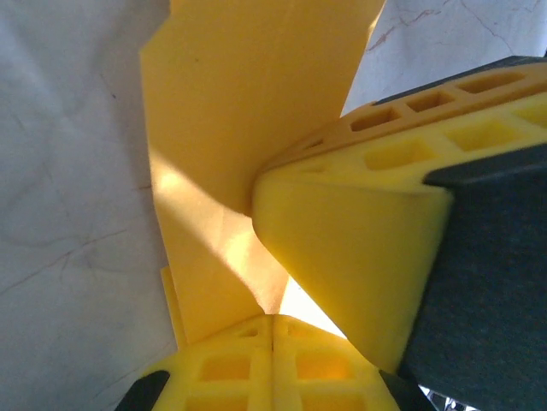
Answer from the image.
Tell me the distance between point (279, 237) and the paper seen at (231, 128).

23 millimetres

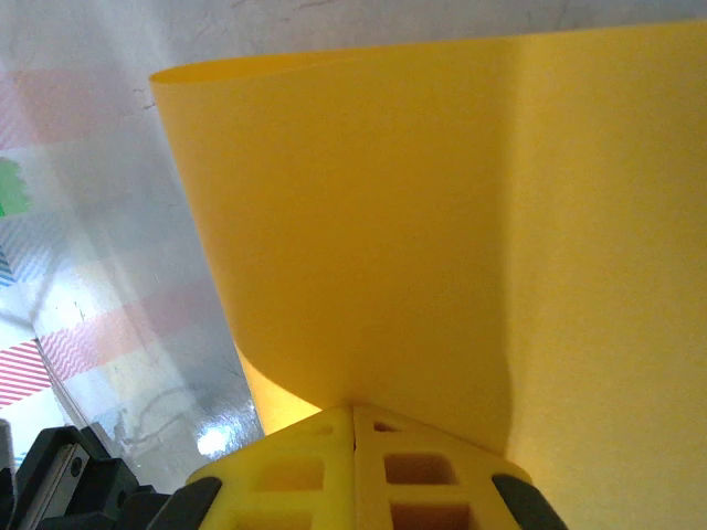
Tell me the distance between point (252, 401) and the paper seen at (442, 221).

96 millimetres

